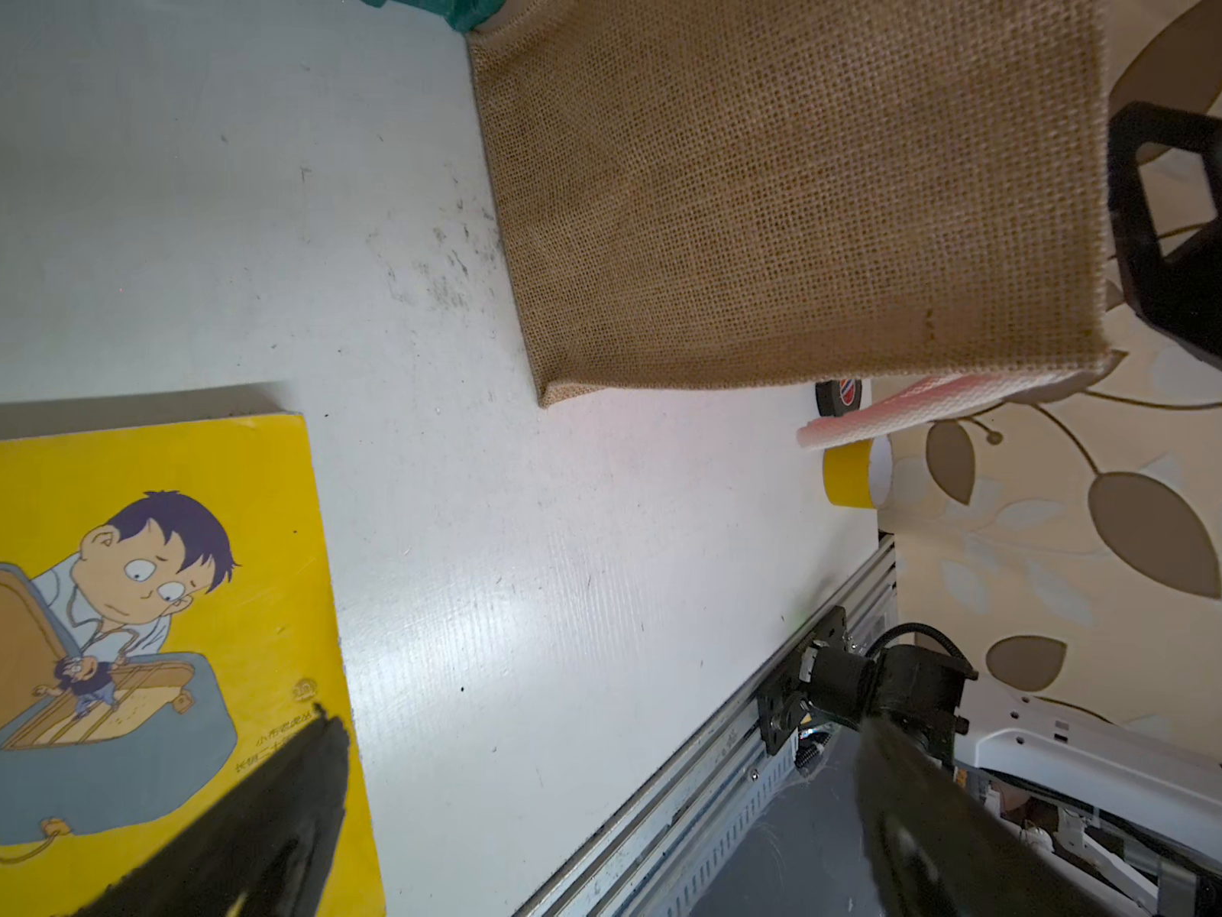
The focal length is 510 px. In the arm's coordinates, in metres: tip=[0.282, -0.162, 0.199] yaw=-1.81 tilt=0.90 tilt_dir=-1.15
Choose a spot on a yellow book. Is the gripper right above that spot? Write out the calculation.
Yellow book: at (107, 628)
Spot straight below the gripper: (321, 599)
Error right in the image ≈ -0.064 m
Error up in the image ≈ 0.001 m
Image right, in the arm's axes = (cos(yaw), sin(yaw)) = (cos(-1.81), sin(-1.81)) = (-0.237, -0.972)
Image up, in the arm's axes = (-sin(yaw), cos(yaw)) = (0.972, -0.237)
Move = error right * image right + error up * image up = -0.064 * (-0.237, -0.972) + 0.001 * (0.972, -0.237) = (0.016, 0.062) m
New position = tip + move = (0.282, -0.162) + (0.016, 0.062) = (0.298, -0.100) m
Distance to move = sqrt(0.016^2 + 0.062^2) = 0.064 m
Lined up (within 0.02 m)? 0.064 >= 0.02, so no
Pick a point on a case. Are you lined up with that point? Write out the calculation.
Case: at (50, 781)
Spot straight below the gripper: (321, 599)
Error right in the image ≈ -0.077 m
Error up in the image ≈ -0.043 m
Image right, in the arm's axes = (cos(yaw), sin(yaw)) = (cos(-1.81), sin(-1.81)) = (-0.237, -0.972)
Image up, in the arm's axes = (-sin(yaw), cos(yaw)) = (0.972, -0.237)
Move = error right * image right + error up * image up = -0.077 * (-0.237, -0.972) + (-0.043) * (0.972, -0.237) = (-0.024, 0.085) m
New position = tip + move = (0.282, -0.162) + (-0.024, 0.085) = (0.258, -0.077) m
Distance to move = sqrt((-0.024)^2 + 0.085^2) = 0.088 m
Lined up (within 0.02 m)? 0.088 >= 0.02, so no
